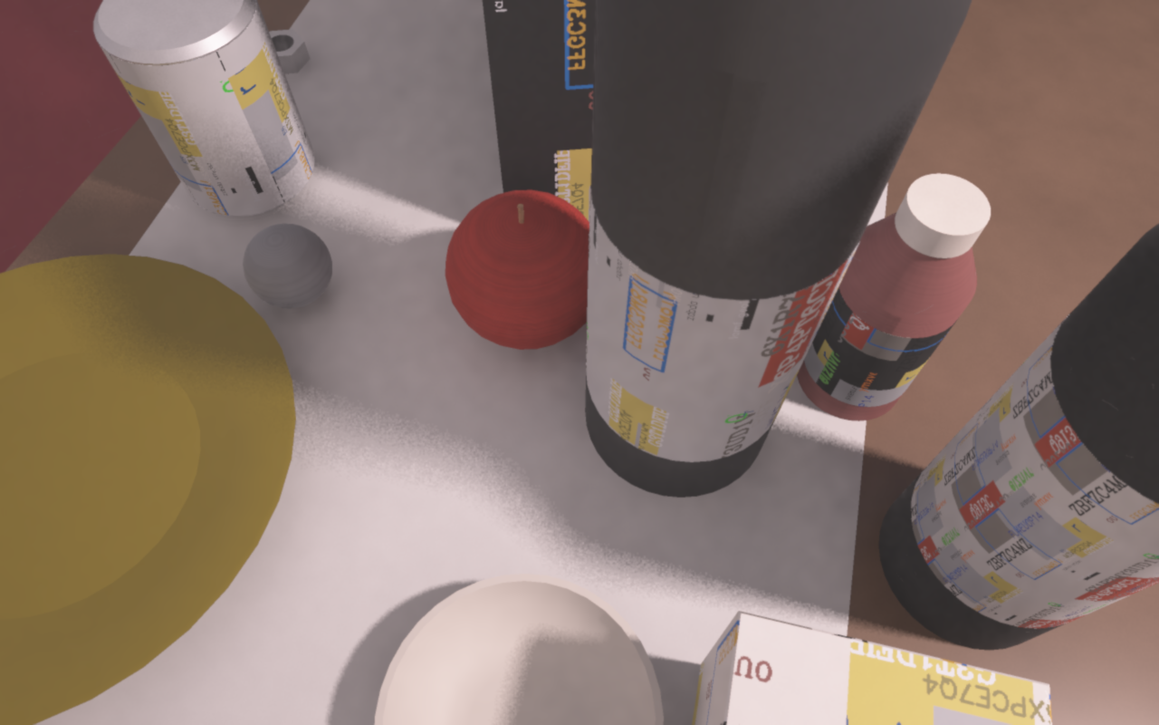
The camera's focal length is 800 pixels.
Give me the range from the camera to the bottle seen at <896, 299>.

around 31.1 centimeters

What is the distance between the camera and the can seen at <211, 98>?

around 37.9 centimeters

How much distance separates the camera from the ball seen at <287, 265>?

around 38.6 centimeters

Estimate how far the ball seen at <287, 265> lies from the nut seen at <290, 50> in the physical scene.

around 19.6 centimeters

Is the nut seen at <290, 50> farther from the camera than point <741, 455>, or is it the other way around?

the nut seen at <290, 50>

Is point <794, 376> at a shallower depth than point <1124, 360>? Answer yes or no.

no

